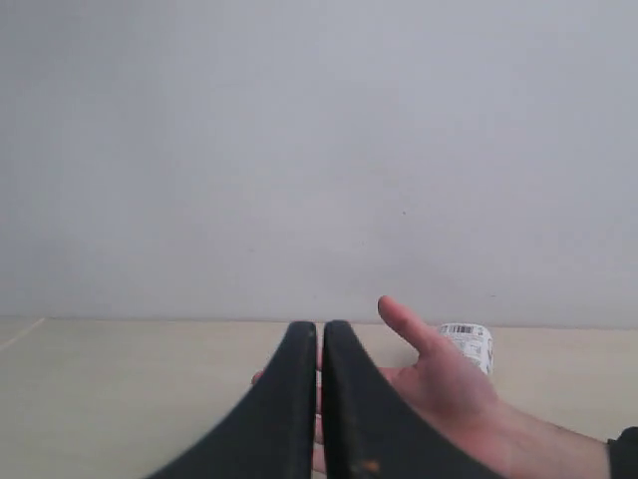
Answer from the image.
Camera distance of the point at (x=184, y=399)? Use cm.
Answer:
63.9 cm
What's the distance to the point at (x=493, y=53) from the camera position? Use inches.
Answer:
19.7 in
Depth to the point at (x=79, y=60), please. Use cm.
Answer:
67.9 cm
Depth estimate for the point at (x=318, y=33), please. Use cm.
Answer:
55.0 cm
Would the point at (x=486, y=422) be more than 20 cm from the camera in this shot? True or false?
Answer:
true
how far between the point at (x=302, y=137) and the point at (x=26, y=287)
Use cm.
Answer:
68.3 cm
